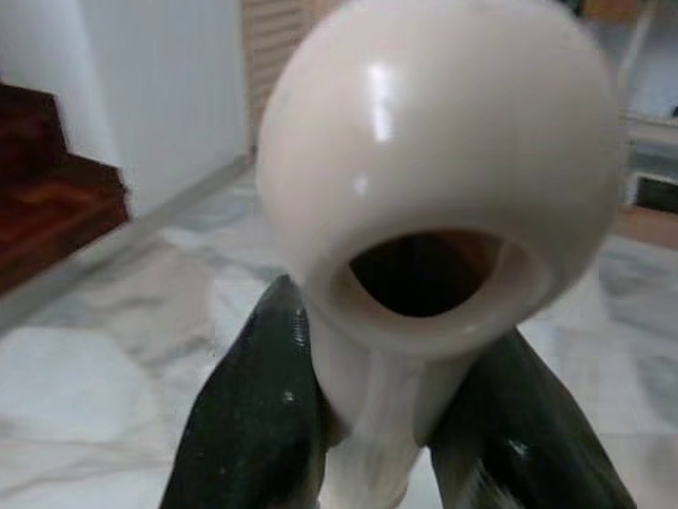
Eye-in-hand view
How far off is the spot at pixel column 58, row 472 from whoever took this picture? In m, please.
0.857 m
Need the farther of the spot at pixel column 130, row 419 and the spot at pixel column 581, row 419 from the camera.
the spot at pixel column 130, row 419
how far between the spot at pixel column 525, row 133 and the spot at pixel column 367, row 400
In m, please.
0.037 m
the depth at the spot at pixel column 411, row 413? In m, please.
0.065 m
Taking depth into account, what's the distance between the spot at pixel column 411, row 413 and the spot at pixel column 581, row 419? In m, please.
0.022 m
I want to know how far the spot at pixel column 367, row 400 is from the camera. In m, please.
0.062 m
